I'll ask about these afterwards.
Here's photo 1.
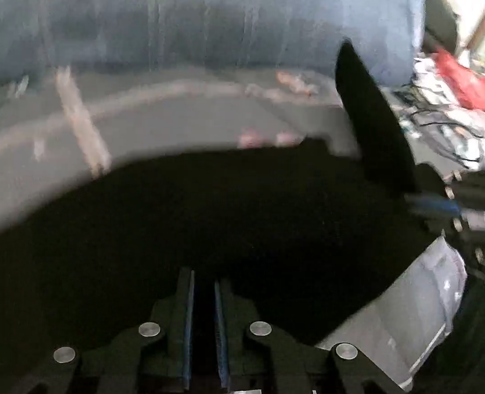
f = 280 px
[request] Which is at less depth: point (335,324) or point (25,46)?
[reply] point (335,324)
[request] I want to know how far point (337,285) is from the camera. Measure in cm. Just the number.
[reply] 15.6
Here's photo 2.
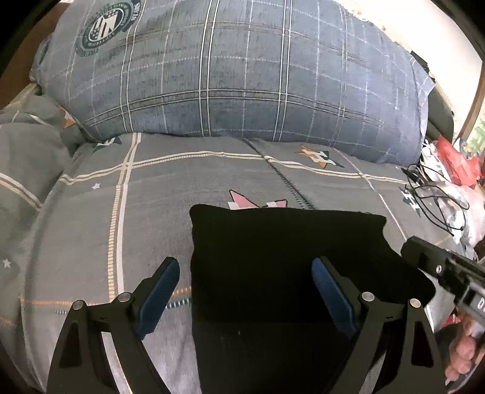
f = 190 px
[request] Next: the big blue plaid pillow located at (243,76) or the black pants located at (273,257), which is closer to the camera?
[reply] black pants
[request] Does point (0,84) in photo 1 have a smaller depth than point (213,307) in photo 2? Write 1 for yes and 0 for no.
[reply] 0
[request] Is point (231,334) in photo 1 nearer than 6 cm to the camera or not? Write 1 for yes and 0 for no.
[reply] 0
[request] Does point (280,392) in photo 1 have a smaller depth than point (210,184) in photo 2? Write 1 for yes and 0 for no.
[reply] 1
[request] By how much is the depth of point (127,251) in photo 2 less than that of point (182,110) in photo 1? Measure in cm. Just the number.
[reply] 8.0
